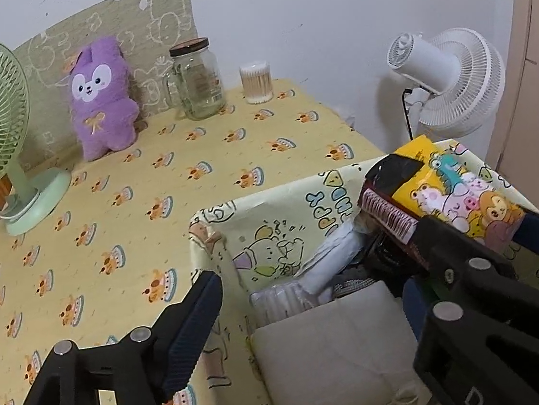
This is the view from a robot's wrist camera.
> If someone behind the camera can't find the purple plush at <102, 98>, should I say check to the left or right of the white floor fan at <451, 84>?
Left
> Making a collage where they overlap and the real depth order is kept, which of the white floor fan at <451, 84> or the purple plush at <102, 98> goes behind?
The white floor fan
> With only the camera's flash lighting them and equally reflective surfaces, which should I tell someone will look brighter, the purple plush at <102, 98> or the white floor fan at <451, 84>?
The purple plush
